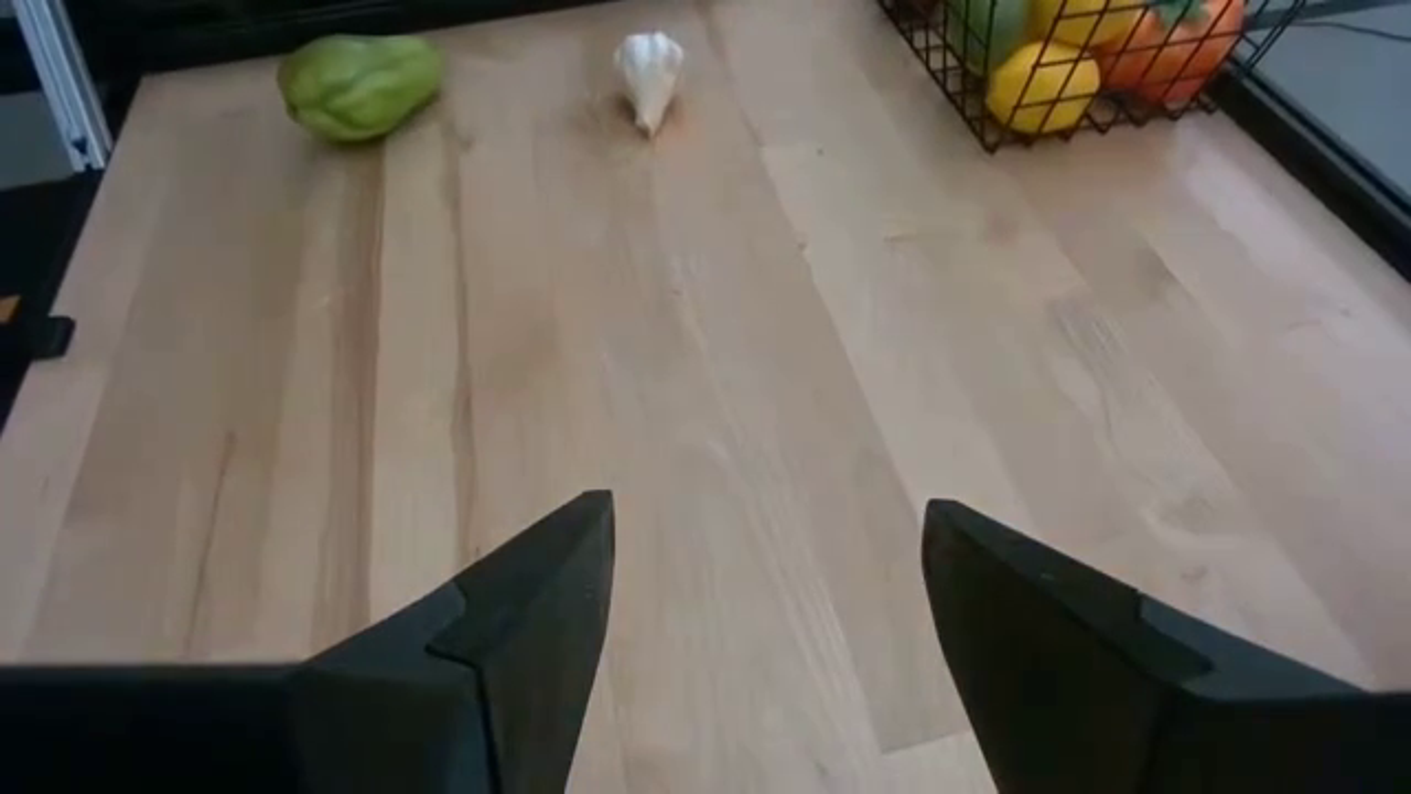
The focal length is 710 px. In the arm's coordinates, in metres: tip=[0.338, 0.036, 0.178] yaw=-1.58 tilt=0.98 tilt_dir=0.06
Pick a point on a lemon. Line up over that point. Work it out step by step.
Lemon: pixel (1061, 89)
Where the gripper would land: (788, 747)
Offset right in the image ≈ 0.182 m
Offset up in the image ≈ 0.342 m
Image right, in the arm's axes = (cos(yaw), sin(yaw)) = (cos(-1.58), sin(-1.58)) = (-0.009, -1.000)
Image up, in the arm's axes = (-sin(yaw), cos(yaw)) = (1.000, -0.009)
Move = offset right × image right + offset up × image up = 0.182 × (-0.009, -1.000) + 0.342 × (1.000, -0.009) = (0.340, -0.185) m
Goal = tip + move = (0.338, 0.036) + (0.340, -0.185) = (0.678, -0.149) m
Distance to move = √(0.340² + (-0.185)²) = 0.387 m
Lined up already (within 0.02 m)? 0.387 ≥ 0.02, so no
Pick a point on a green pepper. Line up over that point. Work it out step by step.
Green pepper: pixel (360, 80)
Where the gripper would land: (788, 747)
Offset right in the image ≈ -0.237 m
Offset up in the image ≈ 0.362 m
Image right, in the arm's axes = (cos(yaw), sin(yaw)) = (cos(-1.58), sin(-1.58)) = (-0.009, -1.000)
Image up, in the arm's axes = (-sin(yaw), cos(yaw)) = (1.000, -0.009)
Move = offset right × image right + offset up × image up = -0.237 × (-0.009, -1.000) + 0.362 × (1.000, -0.009) = (0.364, 0.234) m
Goal = tip + move = (0.338, 0.036) + (0.364, 0.234) = (0.702, 0.270) m
Distance to move = √(0.364² + 0.234²) = 0.433 m
Lined up already (within 0.02 m)? 0.433 ≥ 0.02, so no
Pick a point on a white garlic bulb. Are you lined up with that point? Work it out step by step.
White garlic bulb: pixel (649, 56)
Where the gripper would land: (788, 747)
Offset right in the image ≈ -0.063 m
Offset up in the image ≈ 0.392 m
Image right, in the arm's axes = (cos(yaw), sin(yaw)) = (cos(-1.58), sin(-1.58)) = (-0.009, -1.000)
Image up, in the arm's axes = (-sin(yaw), cos(yaw)) = (1.000, -0.009)
Move = offset right × image right + offset up × image up = -0.063 × (-0.009, -1.000) + 0.392 × (1.000, -0.009) = (0.393, 0.059) m
Goal = tip + move = (0.338, 0.036) + (0.393, 0.059) = (0.731, 0.095) m
Distance to move = √(0.393² + 0.059²) = 0.397 m
Lined up (within 0.02 m)? 0.397 ≥ 0.02, so no
